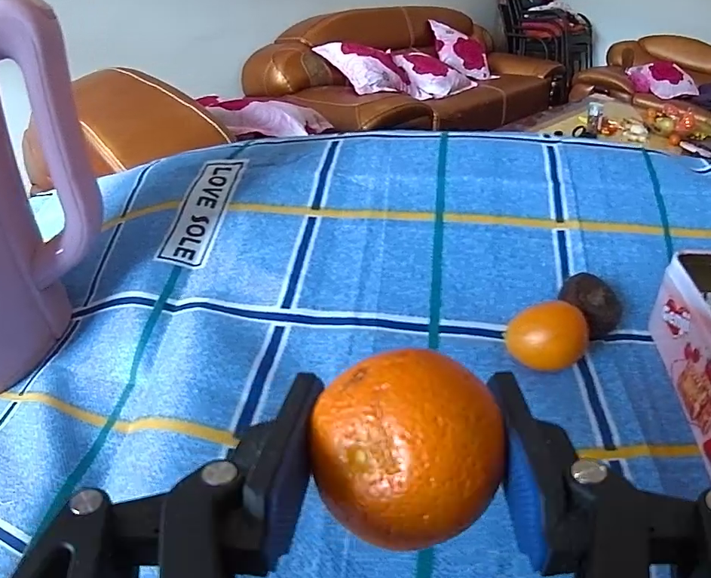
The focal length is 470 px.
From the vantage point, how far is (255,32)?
86.71 inches

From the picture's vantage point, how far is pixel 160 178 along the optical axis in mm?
329

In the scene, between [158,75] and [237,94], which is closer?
[158,75]

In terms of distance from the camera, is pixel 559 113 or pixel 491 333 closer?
pixel 491 333

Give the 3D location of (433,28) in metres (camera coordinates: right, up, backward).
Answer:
(0.479, 1.698, -2.638)

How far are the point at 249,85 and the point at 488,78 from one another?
147.9 centimetres

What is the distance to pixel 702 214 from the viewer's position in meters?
0.253

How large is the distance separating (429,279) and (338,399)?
0.167 m

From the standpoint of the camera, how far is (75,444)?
7.17 inches

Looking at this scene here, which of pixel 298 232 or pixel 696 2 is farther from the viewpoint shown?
pixel 696 2

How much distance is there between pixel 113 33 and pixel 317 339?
217.2 centimetres

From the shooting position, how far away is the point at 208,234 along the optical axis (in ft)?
0.949

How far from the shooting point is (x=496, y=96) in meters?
2.331

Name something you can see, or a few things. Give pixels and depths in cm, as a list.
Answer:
- blue checked cloth [342, 250]: 27.1 cm
- box [693, 356]: 17.2 cm
- cluttered coffee table [636, 126]: 154.6 cm
- dark brown fruit [593, 303]: 21.6 cm

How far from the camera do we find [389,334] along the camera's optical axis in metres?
0.233

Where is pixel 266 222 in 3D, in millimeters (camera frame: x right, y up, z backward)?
(-57, 42, -288)

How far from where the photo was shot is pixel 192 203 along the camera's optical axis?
0.303 meters

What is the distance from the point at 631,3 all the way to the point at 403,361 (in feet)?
14.229
